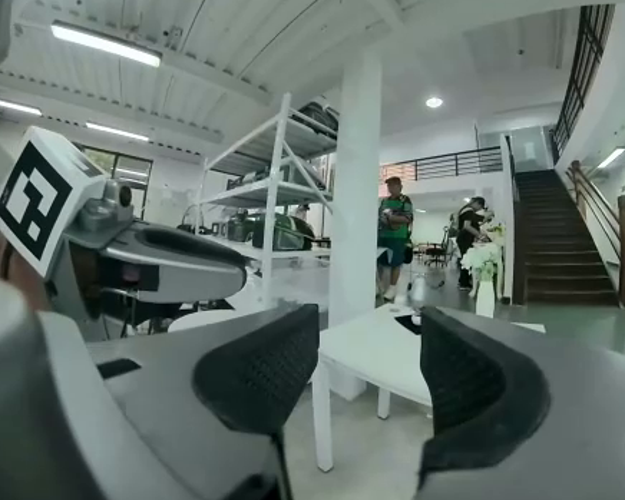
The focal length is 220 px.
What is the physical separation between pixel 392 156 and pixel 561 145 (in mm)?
5363

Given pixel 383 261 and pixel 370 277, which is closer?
pixel 370 277

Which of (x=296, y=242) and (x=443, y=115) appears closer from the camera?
(x=296, y=242)

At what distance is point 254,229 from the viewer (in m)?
1.562

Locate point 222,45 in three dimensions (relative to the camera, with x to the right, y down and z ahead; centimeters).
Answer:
(-106.1, -196.8, 162.0)

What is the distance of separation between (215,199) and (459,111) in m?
7.012

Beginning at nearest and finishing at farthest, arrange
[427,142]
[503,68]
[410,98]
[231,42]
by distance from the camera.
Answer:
1. [231,42]
2. [503,68]
3. [410,98]
4. [427,142]

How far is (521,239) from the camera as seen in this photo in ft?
6.050

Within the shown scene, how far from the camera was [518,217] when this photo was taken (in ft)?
6.029

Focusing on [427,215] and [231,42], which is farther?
[427,215]

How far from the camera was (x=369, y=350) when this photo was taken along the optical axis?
0.747 m

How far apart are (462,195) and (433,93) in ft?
10.519

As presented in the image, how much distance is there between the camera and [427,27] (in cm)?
86.1

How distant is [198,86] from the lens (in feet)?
7.857

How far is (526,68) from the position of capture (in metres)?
2.390

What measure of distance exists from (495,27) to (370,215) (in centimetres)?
515.4

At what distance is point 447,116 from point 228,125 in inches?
248.95

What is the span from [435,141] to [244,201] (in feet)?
21.370

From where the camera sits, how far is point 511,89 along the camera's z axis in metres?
3.137

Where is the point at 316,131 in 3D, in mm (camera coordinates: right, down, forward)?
(-4, -846, 1426)

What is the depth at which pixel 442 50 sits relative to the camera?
9.787 ft

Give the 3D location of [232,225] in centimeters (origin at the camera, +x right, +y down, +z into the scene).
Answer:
(-77.6, -21.7, 213.9)

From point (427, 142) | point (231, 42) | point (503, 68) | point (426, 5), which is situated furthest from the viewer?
point (427, 142)
